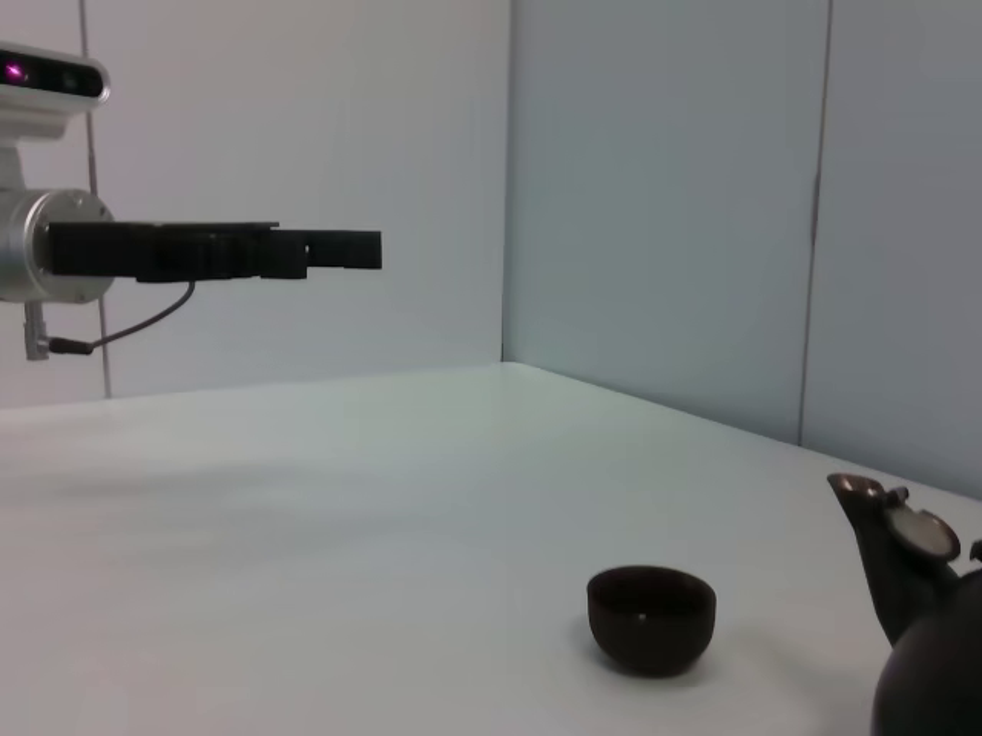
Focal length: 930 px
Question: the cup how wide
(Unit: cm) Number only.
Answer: 4.9

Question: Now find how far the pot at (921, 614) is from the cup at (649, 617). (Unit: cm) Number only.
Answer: 9.9

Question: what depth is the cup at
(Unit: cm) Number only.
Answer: 35.6

